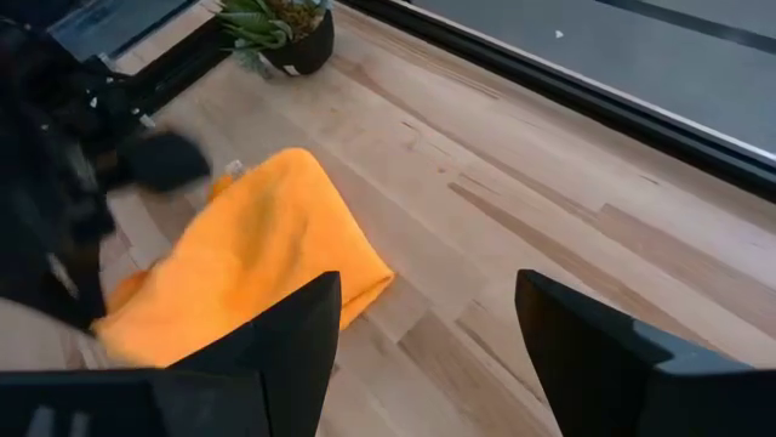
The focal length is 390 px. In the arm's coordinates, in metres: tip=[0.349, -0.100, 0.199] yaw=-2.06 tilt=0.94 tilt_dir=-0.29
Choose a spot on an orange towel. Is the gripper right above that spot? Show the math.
Orange towel: pixel (275, 232)
Where the gripper would land: (484, 395)
Offset right in the picture ≈ -0.131 m
Offset up in the picture ≈ 0.100 m
Picture right, in the arm's axes = (cos(yaw), sin(yaw)) = (cos(-2.06), sin(-2.06)) = (-0.470, -0.883)
Picture up, in the arm's axes = (-sin(yaw), cos(yaw)) = (0.883, -0.470)
Move = offset right × picture right + offset up × picture up = -0.131 × (-0.470, -0.883) + 0.100 × (0.883, -0.470) = (0.150, 0.069) m
Goal = tip + move = (0.349, -0.100) + (0.150, 0.069) = (0.499, -0.031) m
Distance to move = √(0.150² + 0.069²) = 0.165 m
Lined up (within 0.02 m)? 0.165 ≥ 0.02, so no
